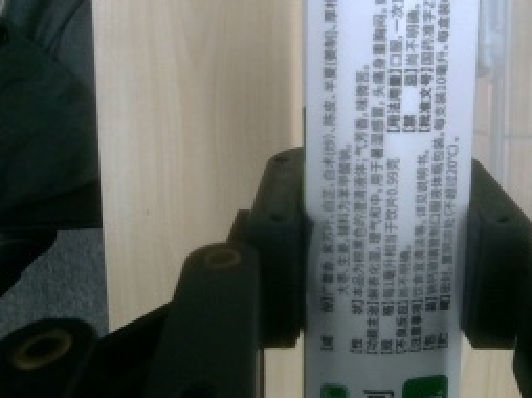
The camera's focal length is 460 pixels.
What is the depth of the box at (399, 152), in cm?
8.1
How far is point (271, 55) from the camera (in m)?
0.28
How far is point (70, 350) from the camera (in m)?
0.06
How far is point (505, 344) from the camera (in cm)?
8.1
